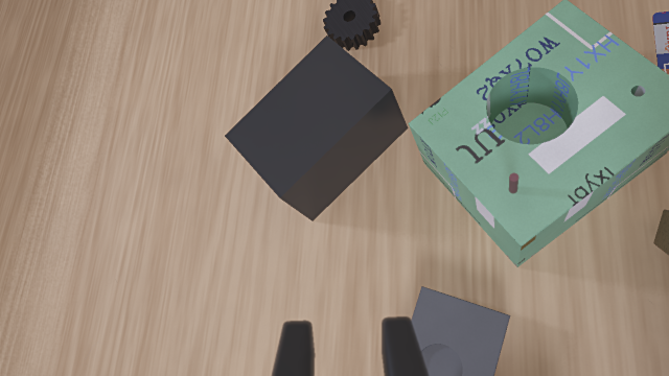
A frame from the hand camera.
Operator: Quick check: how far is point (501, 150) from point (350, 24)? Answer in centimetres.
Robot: 16.9 cm
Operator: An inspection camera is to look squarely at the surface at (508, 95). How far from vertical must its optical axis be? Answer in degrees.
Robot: 90°
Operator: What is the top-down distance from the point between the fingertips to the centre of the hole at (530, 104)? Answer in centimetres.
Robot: 13.1 cm
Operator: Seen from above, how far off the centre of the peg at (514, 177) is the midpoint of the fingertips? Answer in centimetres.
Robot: 8.6 cm
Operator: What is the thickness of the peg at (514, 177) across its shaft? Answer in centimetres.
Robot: 0.4 cm
